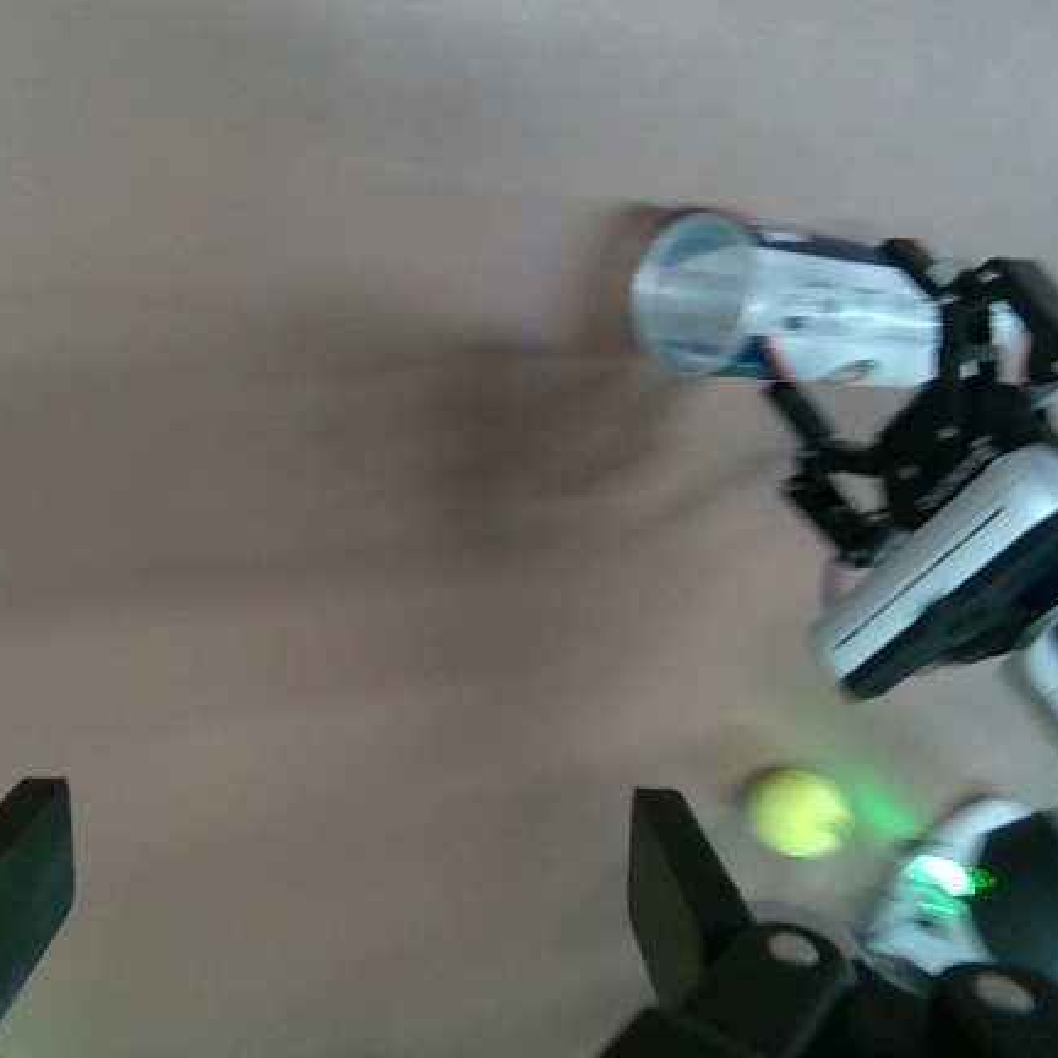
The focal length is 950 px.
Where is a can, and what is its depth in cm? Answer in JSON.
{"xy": [738, 297], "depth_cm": 42.8}
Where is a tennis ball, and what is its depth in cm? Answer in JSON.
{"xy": [799, 811], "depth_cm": 73.0}
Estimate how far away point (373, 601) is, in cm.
49.9
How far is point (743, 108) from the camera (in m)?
0.46
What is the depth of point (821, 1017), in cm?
9.4
